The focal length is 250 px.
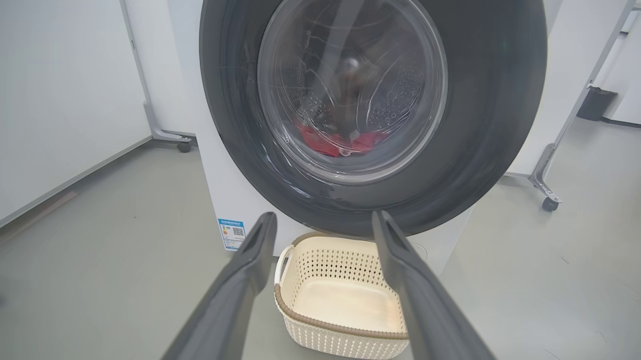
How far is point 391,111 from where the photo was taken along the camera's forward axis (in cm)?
46.4

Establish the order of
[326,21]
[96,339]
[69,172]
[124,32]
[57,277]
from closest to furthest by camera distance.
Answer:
[326,21]
[96,339]
[57,277]
[69,172]
[124,32]

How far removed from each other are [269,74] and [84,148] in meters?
0.834

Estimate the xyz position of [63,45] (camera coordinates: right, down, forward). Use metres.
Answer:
(-0.791, -0.450, 0.698)

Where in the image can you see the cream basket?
(340, 325)

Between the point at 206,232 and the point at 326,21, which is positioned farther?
the point at 206,232

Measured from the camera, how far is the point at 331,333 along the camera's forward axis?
395mm

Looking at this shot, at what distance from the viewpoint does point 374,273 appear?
59.9 cm

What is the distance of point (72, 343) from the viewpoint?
0.452 metres

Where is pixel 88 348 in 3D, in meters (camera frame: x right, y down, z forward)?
(-0.455, 0.307, 0.449)

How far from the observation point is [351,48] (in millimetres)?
419

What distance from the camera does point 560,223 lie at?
0.884 metres

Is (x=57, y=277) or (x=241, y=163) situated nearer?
(x=241, y=163)

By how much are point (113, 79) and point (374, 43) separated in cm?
101.4

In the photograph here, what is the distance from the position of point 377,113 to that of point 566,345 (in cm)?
66.3

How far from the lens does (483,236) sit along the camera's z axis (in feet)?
2.644

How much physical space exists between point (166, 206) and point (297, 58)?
2.277 feet

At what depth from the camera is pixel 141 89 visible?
3.387ft
